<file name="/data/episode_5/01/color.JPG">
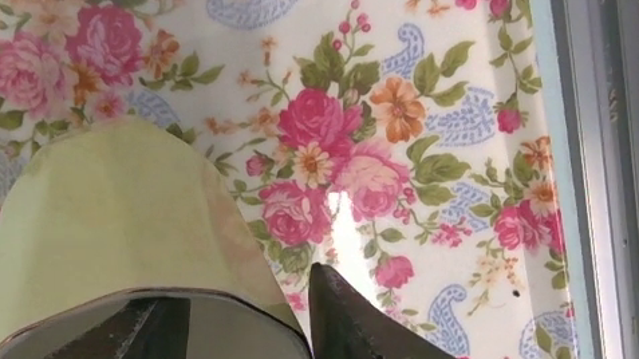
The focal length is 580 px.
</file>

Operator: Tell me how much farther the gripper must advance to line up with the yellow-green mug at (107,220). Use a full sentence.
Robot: Ignoring sideways offset, the yellow-green mug at (107,220) is ahead of the fingertips along the gripper's axis by 1.0 centimetres.
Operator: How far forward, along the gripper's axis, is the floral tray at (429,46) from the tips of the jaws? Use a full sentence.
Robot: In the pointing direction, the distance still to close between the jaws and the floral tray at (429,46) is 10.8 centimetres.
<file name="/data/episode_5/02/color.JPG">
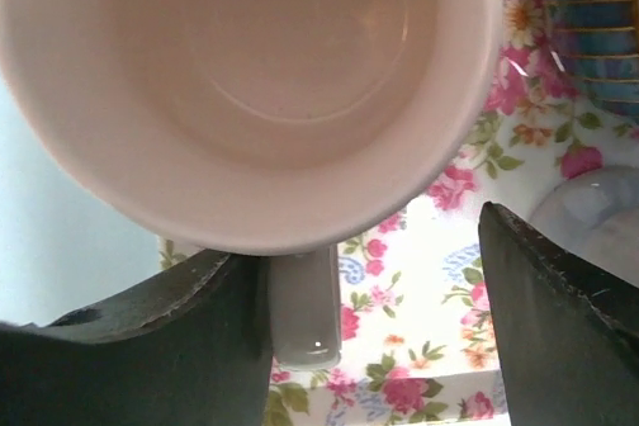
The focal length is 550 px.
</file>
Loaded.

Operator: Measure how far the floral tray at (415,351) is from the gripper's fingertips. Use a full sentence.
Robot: The straight-line distance between the gripper tips and the floral tray at (415,351) is 8.8 centimetres.
